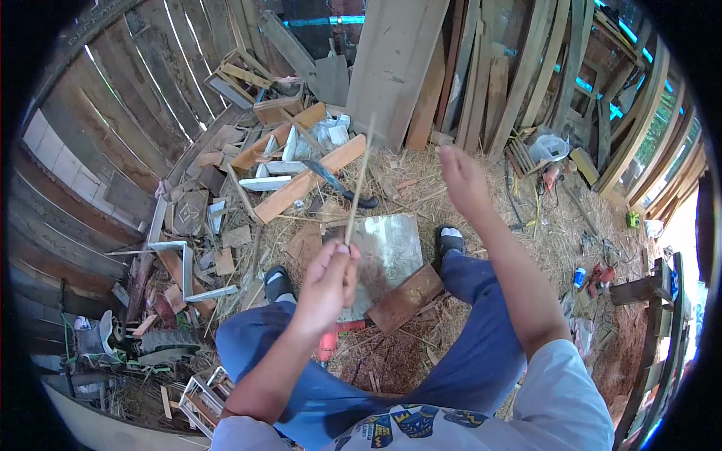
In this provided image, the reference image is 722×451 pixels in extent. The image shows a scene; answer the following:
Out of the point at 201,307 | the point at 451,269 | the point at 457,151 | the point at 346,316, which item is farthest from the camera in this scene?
the point at 201,307

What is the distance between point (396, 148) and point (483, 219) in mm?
804

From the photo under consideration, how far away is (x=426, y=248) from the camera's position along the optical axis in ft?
2.999

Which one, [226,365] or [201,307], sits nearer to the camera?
[226,365]

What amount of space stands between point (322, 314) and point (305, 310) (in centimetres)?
2.3

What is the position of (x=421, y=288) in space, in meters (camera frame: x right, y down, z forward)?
(0.186, 0.187, 0.690)

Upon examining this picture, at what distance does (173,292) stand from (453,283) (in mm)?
1257

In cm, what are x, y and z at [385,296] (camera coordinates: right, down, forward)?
(7.1, 20.6, 68.2)

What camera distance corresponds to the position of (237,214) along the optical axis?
1043 mm

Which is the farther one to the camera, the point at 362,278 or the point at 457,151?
the point at 362,278

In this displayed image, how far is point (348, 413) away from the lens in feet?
1.156

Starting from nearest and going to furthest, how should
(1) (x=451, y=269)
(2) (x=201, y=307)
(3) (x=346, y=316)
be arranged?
(3) (x=346, y=316) → (1) (x=451, y=269) → (2) (x=201, y=307)

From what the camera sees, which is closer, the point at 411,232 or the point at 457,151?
the point at 457,151

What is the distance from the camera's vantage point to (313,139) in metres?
1.117

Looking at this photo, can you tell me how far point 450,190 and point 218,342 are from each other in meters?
0.503

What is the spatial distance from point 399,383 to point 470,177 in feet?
2.620

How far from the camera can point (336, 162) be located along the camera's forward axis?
3.312 ft

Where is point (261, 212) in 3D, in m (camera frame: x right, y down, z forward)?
(-0.422, -0.068, 0.902)

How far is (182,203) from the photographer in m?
0.968

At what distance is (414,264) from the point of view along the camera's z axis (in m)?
0.725

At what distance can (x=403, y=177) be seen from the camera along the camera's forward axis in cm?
101.7

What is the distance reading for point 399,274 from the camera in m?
0.709

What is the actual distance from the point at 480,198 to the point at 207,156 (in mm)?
1449
